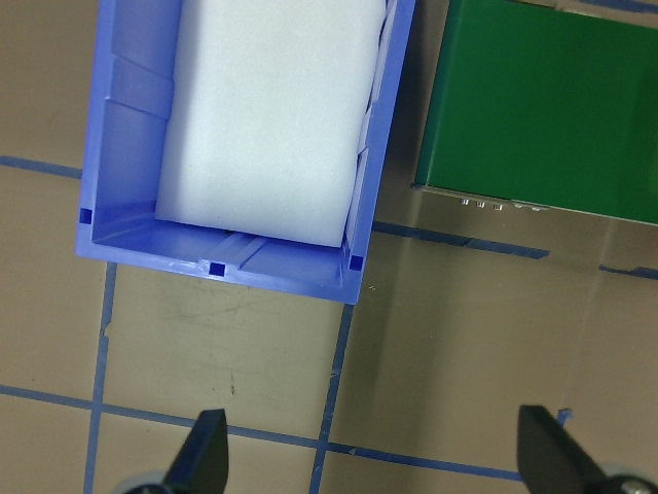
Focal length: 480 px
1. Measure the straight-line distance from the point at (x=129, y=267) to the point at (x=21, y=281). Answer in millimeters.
Estimated: 116 mm.
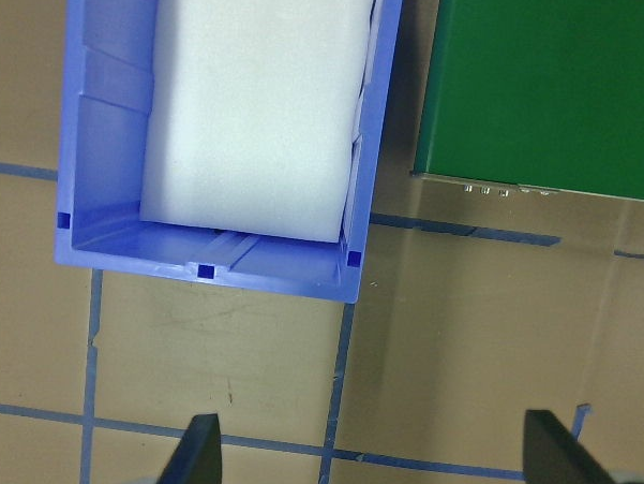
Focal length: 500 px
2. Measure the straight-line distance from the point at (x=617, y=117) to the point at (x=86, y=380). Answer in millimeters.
Estimated: 531 mm.
